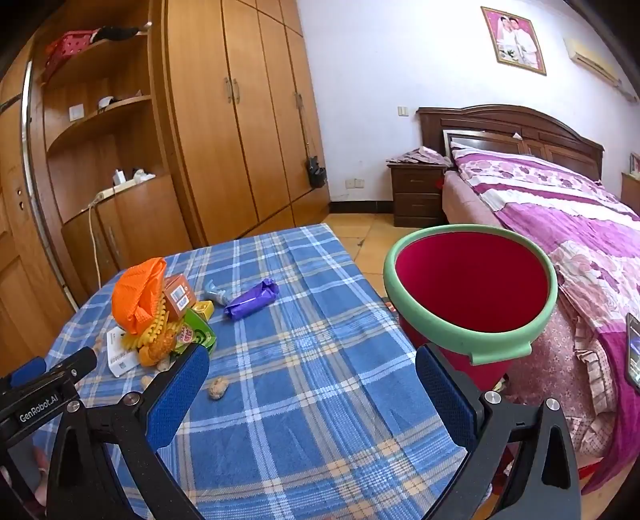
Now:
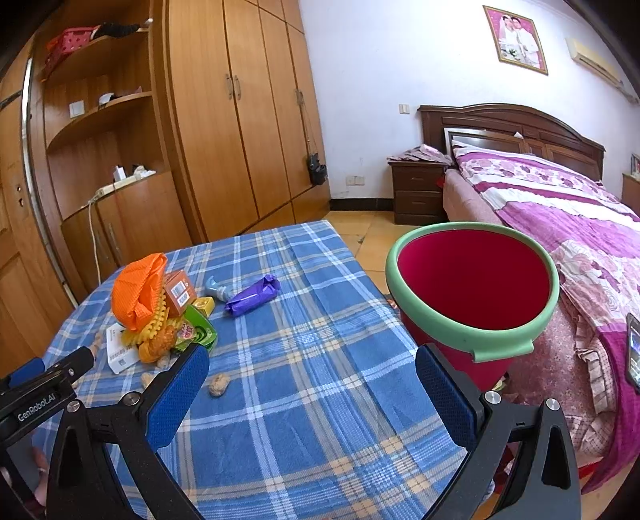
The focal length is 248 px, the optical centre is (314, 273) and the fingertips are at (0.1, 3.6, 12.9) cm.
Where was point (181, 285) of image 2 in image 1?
[180, 289]
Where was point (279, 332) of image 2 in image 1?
[278, 336]
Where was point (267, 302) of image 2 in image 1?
[266, 306]
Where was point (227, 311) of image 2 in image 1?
[226, 315]
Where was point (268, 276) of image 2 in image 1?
[266, 280]
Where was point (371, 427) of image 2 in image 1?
[368, 430]
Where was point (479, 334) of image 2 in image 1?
[476, 336]
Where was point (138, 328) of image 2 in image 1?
[138, 331]
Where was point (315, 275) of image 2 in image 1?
[314, 278]
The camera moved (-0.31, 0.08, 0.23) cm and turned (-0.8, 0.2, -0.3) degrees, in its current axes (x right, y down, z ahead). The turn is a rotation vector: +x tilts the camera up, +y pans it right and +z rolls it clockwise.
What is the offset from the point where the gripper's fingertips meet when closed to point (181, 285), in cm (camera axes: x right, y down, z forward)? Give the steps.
Match in image 1: (180, 289)
Lens distortion: too large to triangulate
Estimated depth ≈ 27.8 cm
Right of the camera ≈ -16.6 cm
Down from the camera ≈ 1.4 cm
From the fingertips = (right, down, depth) - fingertips = (-16.6, 1.4, 27.8) - (0.1, 3.6, 12.9) = (-16.7, -2.2, 14.9) cm
Is that point where the fingertips would close? no
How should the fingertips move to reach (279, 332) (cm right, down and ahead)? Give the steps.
Match in image 1: (278, 336)
Lens distortion: small
Without the rotation = (278, 336) rotated by (0.8, -0.2, 0.3) degrees = (277, 332)
Parallax in x = 277 - 279 = -2 px, too small to triangulate
Estimated depth ≈ 25.7 cm
Right of the camera = (x - centre x) * depth / focal length = (279 - 314) * 25.7 / 248 = -3.6 cm
Down from the camera = (y - centre y) * depth / focal length = (332 - 273) * 25.7 / 248 = 6.1 cm
From the fingertips = (right, down, depth) - fingertips = (-3.6, 6.1, 25.7) - (0.1, 3.6, 12.9) = (-3.7, 2.5, 12.8) cm
Is that point where the fingertips would close? no
